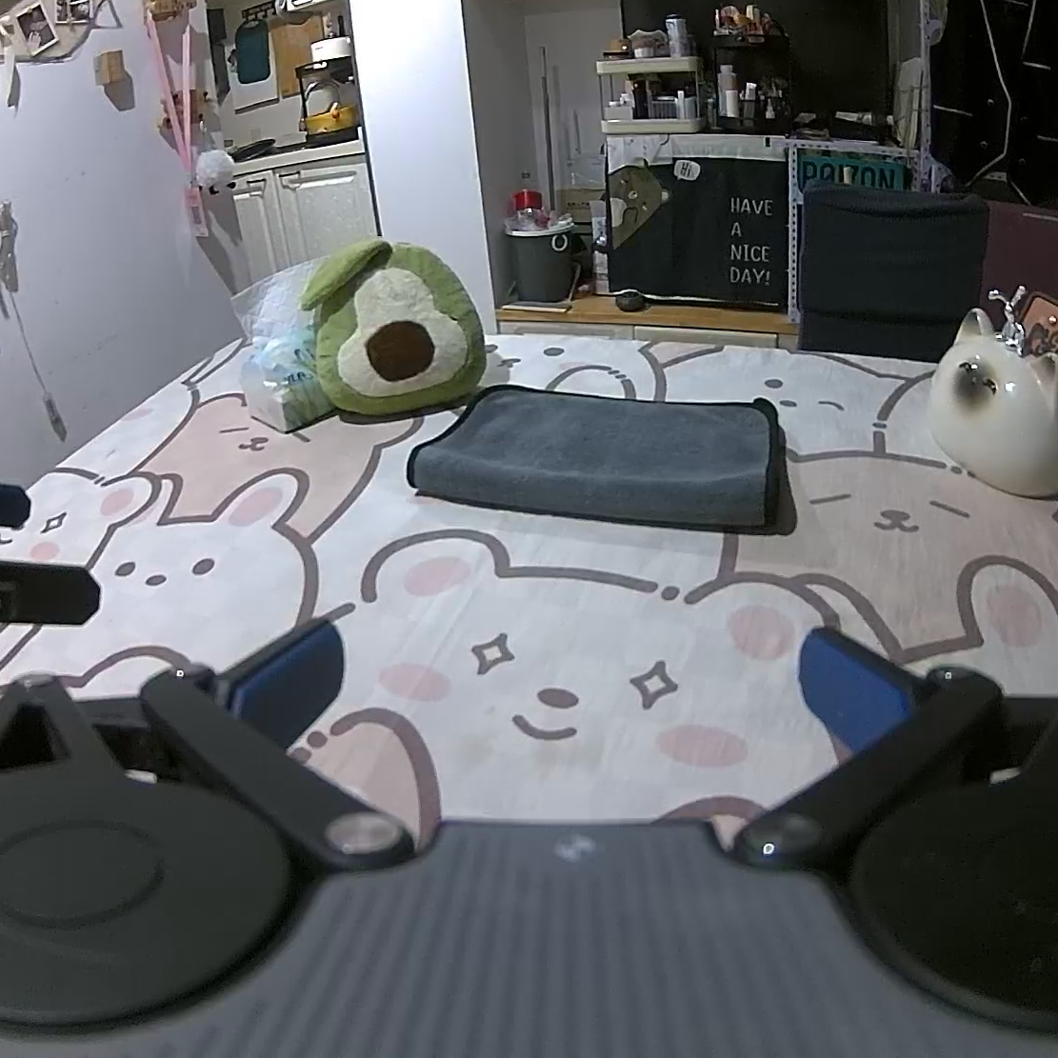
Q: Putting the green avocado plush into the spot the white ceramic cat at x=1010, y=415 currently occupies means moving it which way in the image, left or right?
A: right
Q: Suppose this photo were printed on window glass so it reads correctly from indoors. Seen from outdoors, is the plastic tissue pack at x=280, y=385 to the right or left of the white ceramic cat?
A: right
